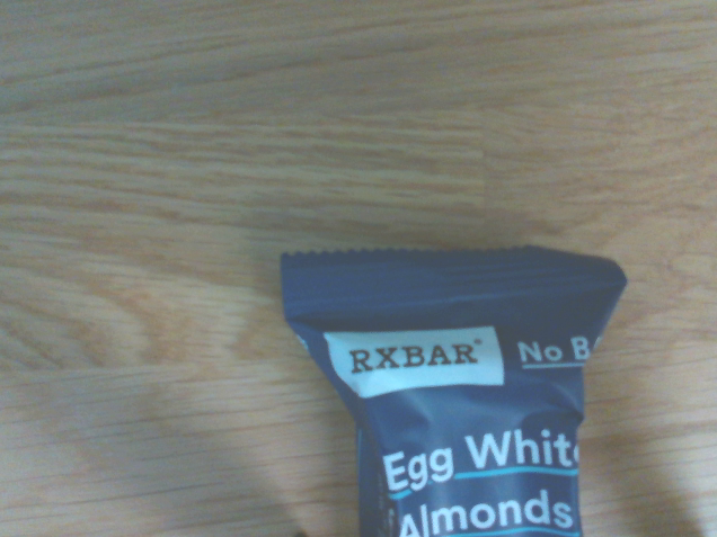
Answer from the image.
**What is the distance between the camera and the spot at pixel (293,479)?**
14.8 cm.

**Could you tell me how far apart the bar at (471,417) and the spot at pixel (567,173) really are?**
5.9 cm.

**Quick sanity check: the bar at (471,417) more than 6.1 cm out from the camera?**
Yes.

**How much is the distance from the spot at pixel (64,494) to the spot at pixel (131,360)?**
3.2 cm.

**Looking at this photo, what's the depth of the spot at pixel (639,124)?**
14.9 cm.

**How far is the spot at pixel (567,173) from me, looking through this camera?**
14.9 cm.

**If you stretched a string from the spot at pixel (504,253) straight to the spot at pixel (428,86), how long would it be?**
4.1 cm.

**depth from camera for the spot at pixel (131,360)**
14.6 cm.

